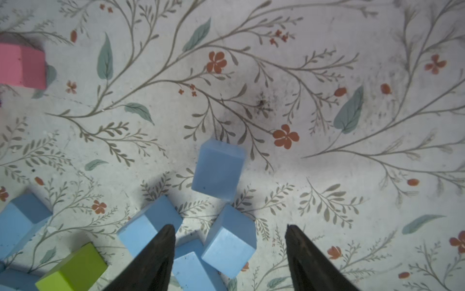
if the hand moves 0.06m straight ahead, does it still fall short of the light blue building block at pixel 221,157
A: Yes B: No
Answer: B
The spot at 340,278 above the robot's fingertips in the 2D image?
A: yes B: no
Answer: B
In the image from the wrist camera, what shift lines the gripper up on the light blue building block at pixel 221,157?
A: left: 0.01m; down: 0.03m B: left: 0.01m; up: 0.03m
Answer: B
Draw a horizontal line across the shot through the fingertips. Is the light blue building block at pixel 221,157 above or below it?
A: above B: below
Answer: A
